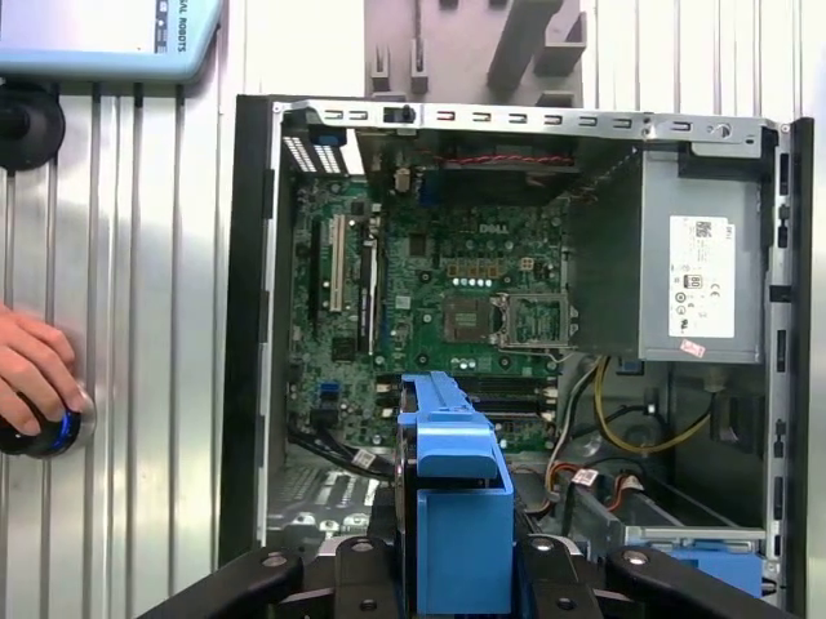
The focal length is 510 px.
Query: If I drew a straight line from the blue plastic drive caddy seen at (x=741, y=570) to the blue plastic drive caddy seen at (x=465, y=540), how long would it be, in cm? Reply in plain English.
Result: Close to 29.7 cm.
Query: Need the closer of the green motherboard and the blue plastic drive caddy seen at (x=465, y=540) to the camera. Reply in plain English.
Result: The blue plastic drive caddy, by the look of it.
